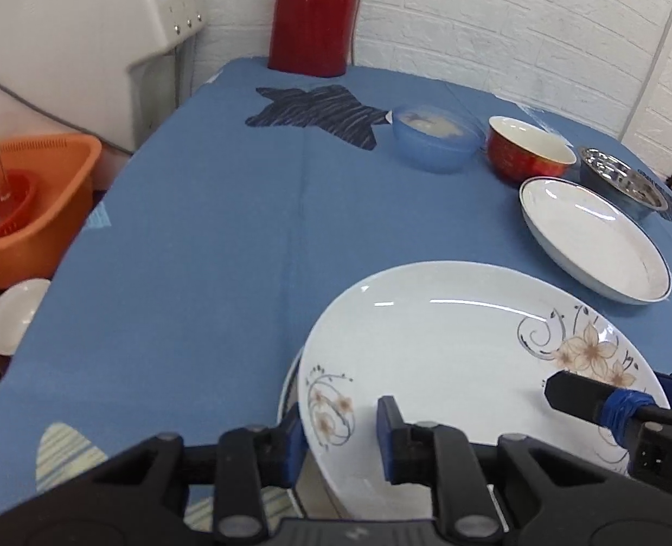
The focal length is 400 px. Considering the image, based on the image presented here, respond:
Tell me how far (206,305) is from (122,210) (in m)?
0.13

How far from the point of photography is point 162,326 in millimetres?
223

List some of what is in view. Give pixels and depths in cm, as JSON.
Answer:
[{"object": "small white dish", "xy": [17, 314], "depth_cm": 38.6}, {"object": "blue-rimmed plate", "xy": [592, 243], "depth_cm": 35.3}, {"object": "blue tablecloth", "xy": [212, 249], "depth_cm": 27.6}, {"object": "orange basket", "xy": [63, 207], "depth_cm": 41.7}]

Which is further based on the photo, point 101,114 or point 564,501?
point 101,114

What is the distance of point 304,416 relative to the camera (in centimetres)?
13.2

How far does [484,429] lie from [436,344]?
1.94 inches

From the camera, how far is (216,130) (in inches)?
16.47

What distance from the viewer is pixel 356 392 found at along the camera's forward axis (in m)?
0.17

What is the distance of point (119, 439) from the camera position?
168 mm

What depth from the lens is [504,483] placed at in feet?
0.27

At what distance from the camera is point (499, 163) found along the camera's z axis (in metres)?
0.41

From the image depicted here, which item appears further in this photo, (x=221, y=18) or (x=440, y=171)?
(x=221, y=18)

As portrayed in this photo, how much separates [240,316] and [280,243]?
0.236ft

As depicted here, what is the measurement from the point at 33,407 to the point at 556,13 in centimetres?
96.1

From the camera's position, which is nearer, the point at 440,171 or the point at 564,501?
the point at 564,501

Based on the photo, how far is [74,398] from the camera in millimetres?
178

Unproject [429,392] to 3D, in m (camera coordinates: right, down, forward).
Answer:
(0.043, 0.055, 0.179)

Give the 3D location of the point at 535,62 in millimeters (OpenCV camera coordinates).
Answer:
(403, -451, 689)
